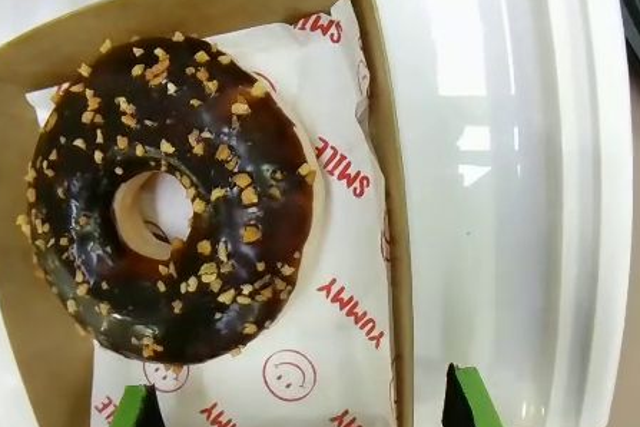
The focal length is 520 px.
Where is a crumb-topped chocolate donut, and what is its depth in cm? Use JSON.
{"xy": [162, 103], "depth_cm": 12.5}
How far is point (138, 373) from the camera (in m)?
0.18
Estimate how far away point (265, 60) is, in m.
0.14
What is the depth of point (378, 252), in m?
0.15
